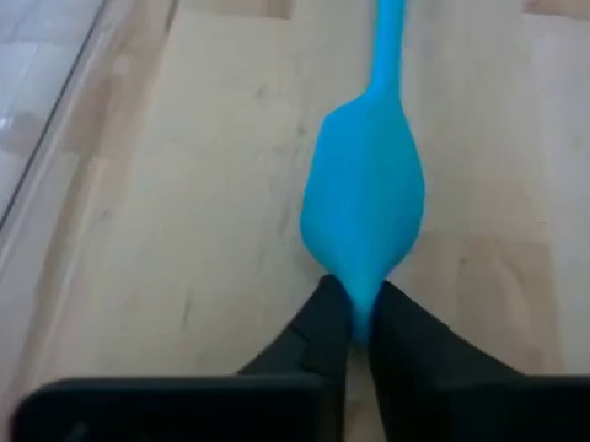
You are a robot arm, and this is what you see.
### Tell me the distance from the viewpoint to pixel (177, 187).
Depth: 4.9 in.

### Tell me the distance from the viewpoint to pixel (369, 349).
Depth: 3.7 in.

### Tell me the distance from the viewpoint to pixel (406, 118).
Depth: 5.0 in.

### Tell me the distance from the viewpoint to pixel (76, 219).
Depth: 4.8 in.

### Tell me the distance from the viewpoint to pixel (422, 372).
Depth: 2.4 in.

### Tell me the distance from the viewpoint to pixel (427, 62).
Depth: 5.5 in.

